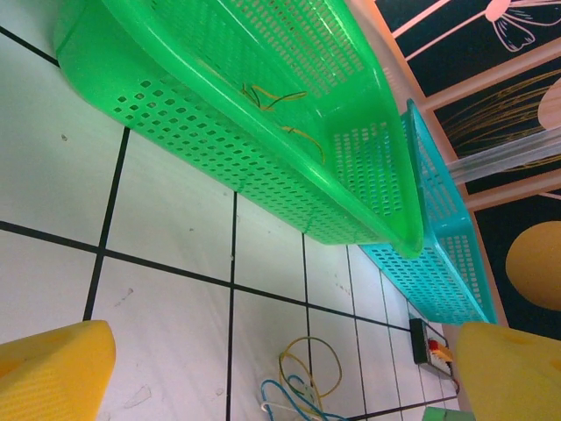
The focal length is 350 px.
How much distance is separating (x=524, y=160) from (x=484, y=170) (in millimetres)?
79

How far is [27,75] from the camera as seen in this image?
17.9 cm

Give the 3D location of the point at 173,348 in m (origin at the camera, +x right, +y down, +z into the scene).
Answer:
(-0.062, 0.080, 0.203)

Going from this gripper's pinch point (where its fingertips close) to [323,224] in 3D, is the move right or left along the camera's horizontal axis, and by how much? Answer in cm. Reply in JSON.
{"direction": "right", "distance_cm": 3.8}

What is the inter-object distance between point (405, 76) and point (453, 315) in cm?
40.3

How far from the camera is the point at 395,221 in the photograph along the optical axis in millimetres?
372

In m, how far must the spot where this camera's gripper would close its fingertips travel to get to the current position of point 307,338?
0.231

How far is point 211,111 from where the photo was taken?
7.15 inches

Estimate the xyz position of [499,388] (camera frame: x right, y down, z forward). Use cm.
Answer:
(5.0, 4.0, 7.7)

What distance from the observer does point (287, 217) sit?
1.016ft

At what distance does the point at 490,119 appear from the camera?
69.3 cm

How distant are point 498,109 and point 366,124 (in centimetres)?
39.4

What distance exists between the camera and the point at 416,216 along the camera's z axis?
1.212 feet

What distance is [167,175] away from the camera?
23.6 cm

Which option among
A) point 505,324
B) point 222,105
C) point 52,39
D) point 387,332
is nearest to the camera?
point 222,105

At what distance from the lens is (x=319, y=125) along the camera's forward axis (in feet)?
1.507

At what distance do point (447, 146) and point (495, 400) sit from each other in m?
0.792

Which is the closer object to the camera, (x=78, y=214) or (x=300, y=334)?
(x=78, y=214)

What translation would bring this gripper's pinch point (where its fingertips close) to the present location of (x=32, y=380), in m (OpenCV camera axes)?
(-0.048, -0.002, -0.029)

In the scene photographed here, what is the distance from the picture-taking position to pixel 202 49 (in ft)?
0.994

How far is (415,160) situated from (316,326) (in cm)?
23.4

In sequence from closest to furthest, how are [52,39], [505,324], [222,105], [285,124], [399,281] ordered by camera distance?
[222,105]
[52,39]
[285,124]
[399,281]
[505,324]

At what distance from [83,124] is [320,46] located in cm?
29.3

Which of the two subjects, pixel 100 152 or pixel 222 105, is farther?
pixel 100 152

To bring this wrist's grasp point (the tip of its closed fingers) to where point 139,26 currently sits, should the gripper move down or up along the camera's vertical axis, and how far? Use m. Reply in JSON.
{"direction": "up", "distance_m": 0.100}

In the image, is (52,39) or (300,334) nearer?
(52,39)

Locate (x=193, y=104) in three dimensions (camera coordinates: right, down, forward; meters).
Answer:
(-0.044, -0.055, 0.178)
